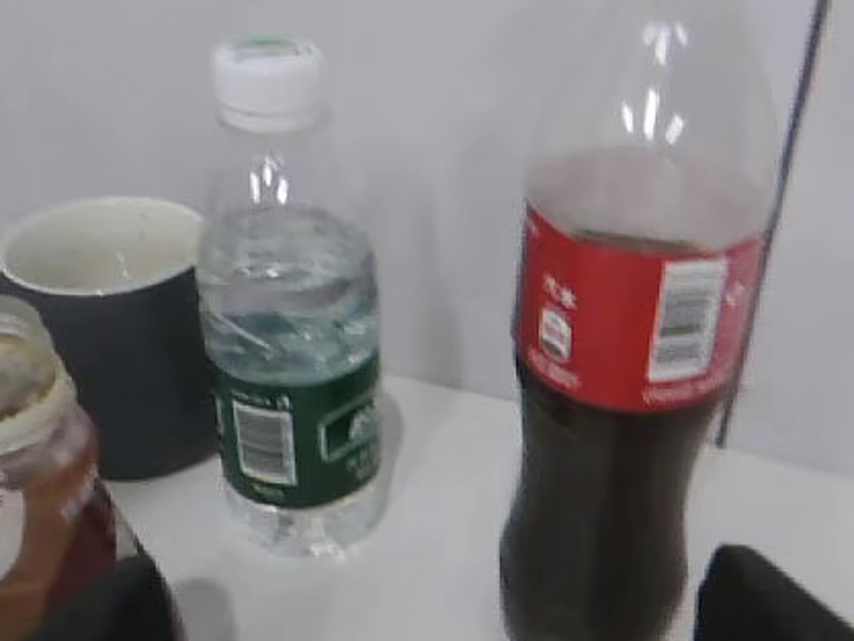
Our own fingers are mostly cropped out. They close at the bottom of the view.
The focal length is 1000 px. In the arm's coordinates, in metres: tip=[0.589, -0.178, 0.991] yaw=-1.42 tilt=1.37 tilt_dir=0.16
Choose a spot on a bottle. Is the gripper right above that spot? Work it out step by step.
Bottle: at (287, 263)
Spot straight below the gripper: below the picture
Error right in the picture ≈ -0.044 m
Error up in the picture ≈ 0.193 m
Picture right, in the arm's axes = (cos(yaw), sin(yaw)) = (cos(-1.42), sin(-1.42)) = (0.150, -0.989)
Picture up, in the arm's axes = (-sin(yaw), cos(yaw)) = (0.989, 0.150)
Move = error right × picture right + error up × picture up = -0.044 × (0.150, -0.989) + 0.193 × (0.989, 0.150) = (0.184, 0.072) m
New position = tip + move = (0.589, -0.178) + (0.184, 0.072) = (0.773, -0.106) m
Distance to move = √(0.184² + 0.072²) = 0.198 m
Lined up (within 0.02 m)? 0.198 ≥ 0.02, so no
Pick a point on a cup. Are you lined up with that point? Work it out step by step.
Cup: at (101, 265)
Spot straight below the gripper: below the picture
Error right in the picture ≈ -0.132 m
Error up in the picture ≈ 0.288 m
Picture right, in the arm's axes = (cos(yaw), sin(yaw)) = (cos(-1.42), sin(-1.42)) = (0.150, -0.989)
Picture up, in the arm's axes = (-sin(yaw), cos(yaw)) = (0.989, 0.150)
Move = error right × picture right + error up × picture up = -0.132 × (0.150, -0.989) + 0.288 × (0.989, 0.150) = (0.265, 0.174) m
New position = tip + move = (0.589, -0.178) + (0.265, 0.174) = (0.854, -0.004) m
Distance to move = √(0.265² + 0.174²) = 0.317 m
Lined up (within 0.02 m)? 0.317 ≥ 0.02, so no
